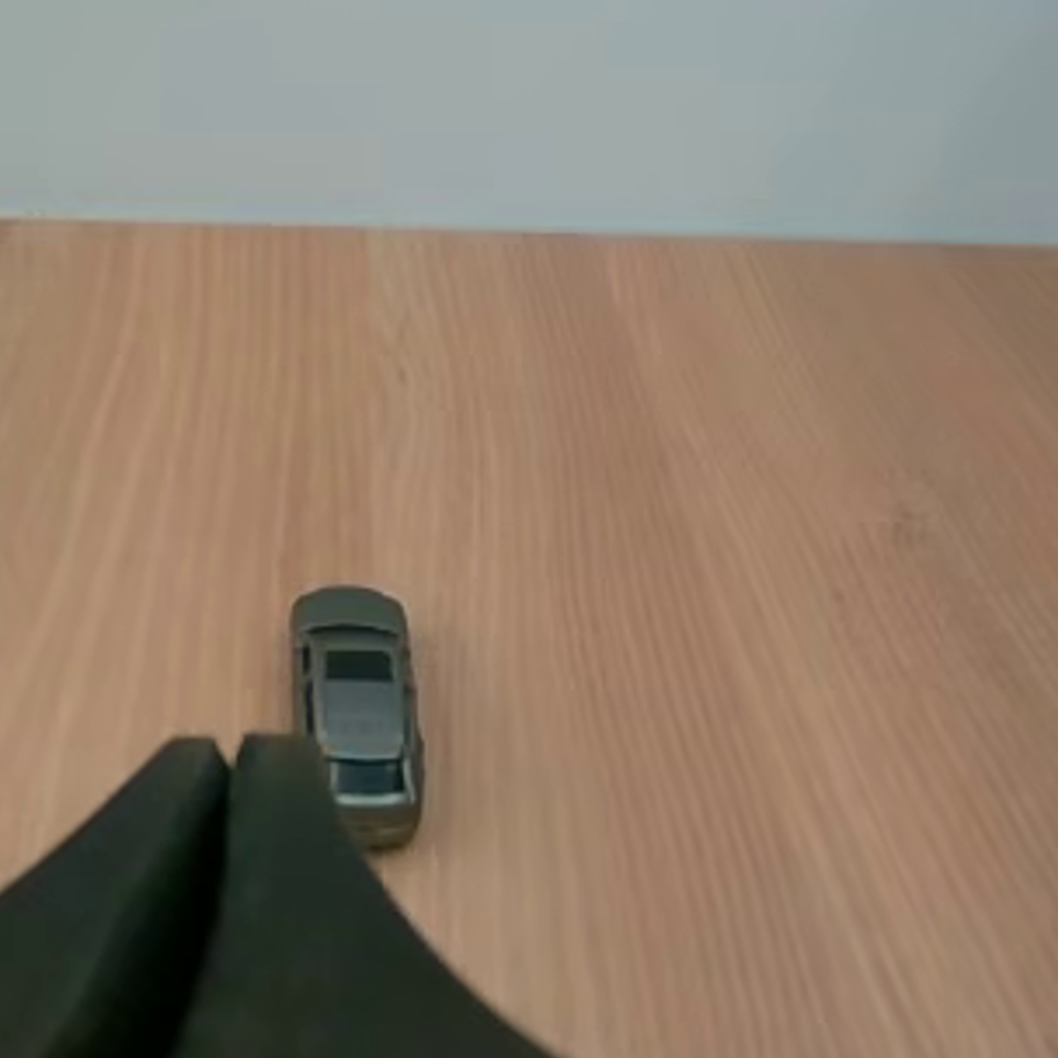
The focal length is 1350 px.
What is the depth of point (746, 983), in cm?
24.9
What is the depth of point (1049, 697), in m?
0.31
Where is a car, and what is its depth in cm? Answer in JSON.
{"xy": [356, 704], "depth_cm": 27.0}
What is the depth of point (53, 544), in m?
0.34
